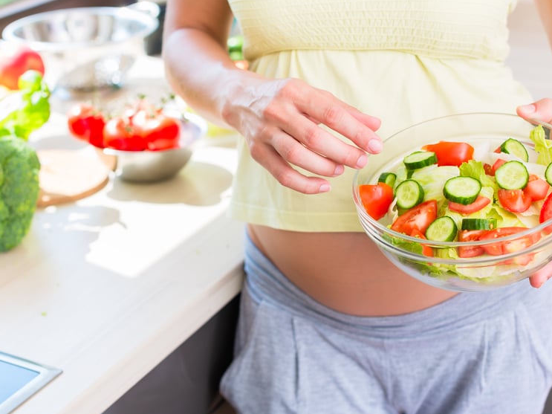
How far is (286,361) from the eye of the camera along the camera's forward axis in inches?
46.0

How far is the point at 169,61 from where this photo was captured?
1.16m

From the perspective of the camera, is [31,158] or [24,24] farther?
[24,24]

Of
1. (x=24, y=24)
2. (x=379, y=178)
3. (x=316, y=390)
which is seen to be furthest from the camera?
(x=24, y=24)

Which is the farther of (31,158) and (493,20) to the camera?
(31,158)

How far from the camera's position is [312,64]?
3.45 feet

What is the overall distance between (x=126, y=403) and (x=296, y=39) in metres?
0.52

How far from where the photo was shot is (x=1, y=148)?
47.4 inches

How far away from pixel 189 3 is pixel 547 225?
0.61 metres

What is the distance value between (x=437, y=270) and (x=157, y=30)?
4.57 ft

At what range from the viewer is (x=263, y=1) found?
1.02 metres

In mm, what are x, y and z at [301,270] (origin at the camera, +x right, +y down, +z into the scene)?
(34, 87, 1121)

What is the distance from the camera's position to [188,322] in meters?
1.14

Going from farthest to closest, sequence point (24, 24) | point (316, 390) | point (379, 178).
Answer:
point (24, 24)
point (316, 390)
point (379, 178)

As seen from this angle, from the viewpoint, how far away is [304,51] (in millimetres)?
1056

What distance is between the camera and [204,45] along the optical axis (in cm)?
114

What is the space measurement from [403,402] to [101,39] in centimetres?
118

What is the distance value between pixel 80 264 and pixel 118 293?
0.10 metres

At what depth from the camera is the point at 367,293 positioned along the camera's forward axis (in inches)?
43.1

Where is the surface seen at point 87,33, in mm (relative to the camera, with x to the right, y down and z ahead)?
(-444, -407, 1922)

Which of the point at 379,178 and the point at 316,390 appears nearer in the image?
the point at 379,178

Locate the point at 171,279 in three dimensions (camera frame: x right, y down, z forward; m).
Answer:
(-0.15, 0.10, 1.17)

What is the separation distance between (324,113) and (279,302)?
0.40 m
